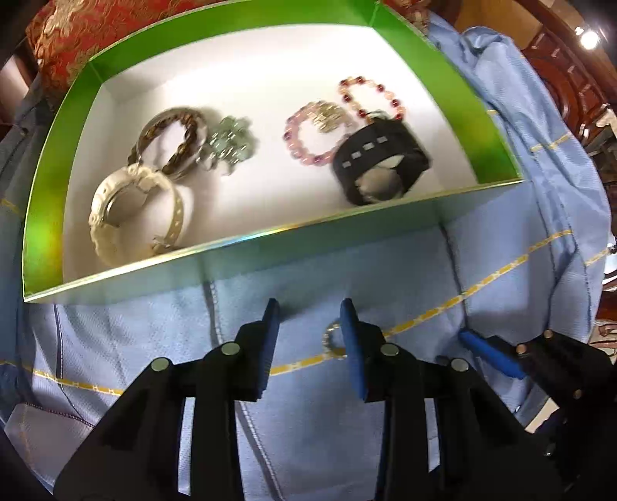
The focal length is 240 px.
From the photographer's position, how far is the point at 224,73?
0.168m

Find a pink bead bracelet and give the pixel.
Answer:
[308, 135]

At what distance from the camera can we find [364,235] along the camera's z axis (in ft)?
0.357

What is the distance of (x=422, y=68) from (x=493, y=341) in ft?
0.663

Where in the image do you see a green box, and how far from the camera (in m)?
(269,237), 0.070 m

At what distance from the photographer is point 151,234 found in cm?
13.1

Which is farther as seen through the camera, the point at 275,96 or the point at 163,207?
the point at 275,96

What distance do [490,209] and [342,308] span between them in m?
0.159

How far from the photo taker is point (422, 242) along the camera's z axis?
0.488ft

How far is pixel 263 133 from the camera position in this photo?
0.155 metres

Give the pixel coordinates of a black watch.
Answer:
[380, 162]

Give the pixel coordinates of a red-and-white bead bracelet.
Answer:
[370, 96]

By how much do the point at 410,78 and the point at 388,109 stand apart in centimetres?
3.7

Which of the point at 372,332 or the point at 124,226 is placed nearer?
the point at 372,332

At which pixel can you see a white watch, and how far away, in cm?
(130, 208), 12.3 cm

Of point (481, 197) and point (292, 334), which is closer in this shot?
point (481, 197)

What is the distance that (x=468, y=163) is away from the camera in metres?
0.127

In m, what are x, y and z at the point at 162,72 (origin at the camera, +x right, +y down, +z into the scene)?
(-0.138, -0.164, 0.147)

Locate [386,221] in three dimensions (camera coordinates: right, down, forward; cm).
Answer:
(3.2, -1.0, 9.3)

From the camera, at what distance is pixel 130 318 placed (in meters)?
0.119

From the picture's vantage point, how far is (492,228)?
0.508 ft
